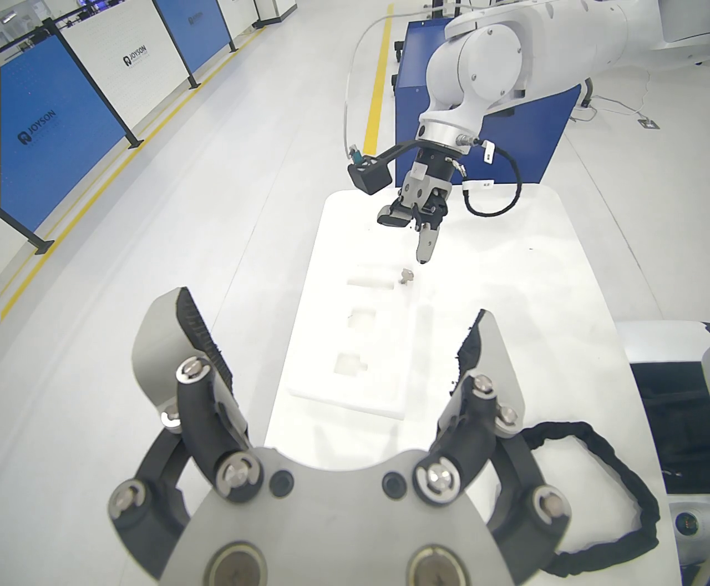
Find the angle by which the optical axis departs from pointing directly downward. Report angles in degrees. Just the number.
35

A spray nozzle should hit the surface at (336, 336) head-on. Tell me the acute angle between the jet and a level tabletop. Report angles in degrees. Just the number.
89

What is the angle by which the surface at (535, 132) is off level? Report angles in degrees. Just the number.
90

